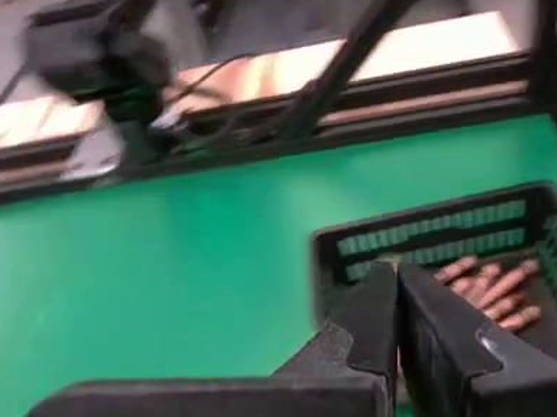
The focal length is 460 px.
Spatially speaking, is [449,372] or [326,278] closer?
[449,372]

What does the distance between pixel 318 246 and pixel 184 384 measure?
0.248 m

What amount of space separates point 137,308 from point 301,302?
0.129 metres

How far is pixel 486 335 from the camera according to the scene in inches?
2.56

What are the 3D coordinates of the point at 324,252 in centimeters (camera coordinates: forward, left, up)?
(28.8, -2.9, -2.8)

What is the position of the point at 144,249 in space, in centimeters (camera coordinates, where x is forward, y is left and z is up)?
(40.9, 11.0, -3.5)

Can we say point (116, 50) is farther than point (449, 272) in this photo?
Yes

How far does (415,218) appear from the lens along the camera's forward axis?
27.0 cm

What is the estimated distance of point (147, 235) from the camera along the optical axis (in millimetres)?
418

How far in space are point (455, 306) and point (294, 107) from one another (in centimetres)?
32.4

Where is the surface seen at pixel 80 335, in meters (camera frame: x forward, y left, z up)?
(0.371, 0.145, -0.095)

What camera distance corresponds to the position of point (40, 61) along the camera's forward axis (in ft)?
1.224

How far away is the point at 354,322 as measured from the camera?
7.3 cm

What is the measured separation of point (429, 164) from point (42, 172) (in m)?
0.363

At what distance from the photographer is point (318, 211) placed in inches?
14.73

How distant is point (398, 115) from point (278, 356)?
0.222 m

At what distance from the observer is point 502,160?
13.43 inches

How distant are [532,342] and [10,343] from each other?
376 millimetres

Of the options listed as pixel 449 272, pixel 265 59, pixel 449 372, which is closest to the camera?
pixel 449 372

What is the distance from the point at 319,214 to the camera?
0.371 m

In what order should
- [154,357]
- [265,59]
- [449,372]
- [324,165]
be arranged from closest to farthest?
[449,372]
[154,357]
[324,165]
[265,59]

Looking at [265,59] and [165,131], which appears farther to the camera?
[265,59]

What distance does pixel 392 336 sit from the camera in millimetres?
68
